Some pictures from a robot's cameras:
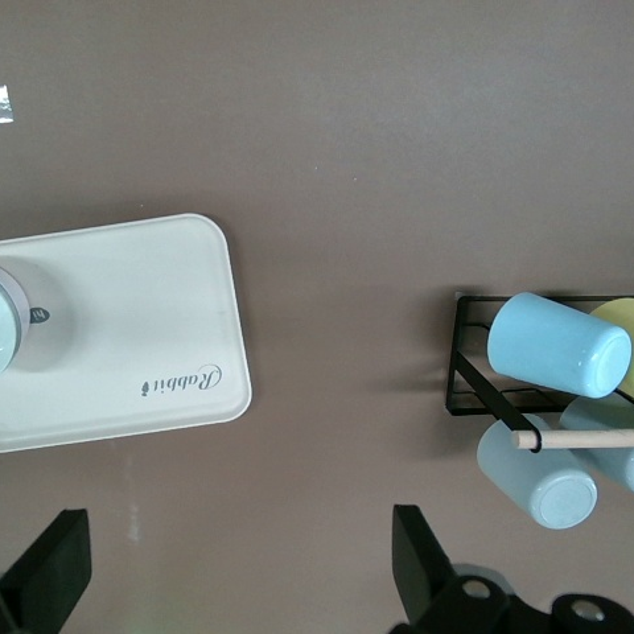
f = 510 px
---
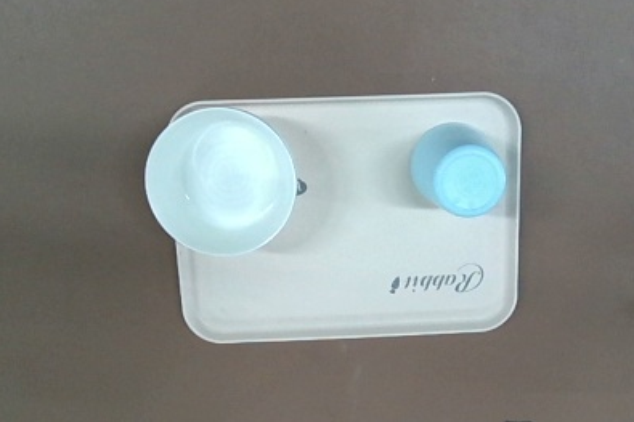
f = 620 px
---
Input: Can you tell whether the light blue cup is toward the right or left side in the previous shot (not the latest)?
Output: Right
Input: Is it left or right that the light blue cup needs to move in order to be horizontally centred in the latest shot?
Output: Left
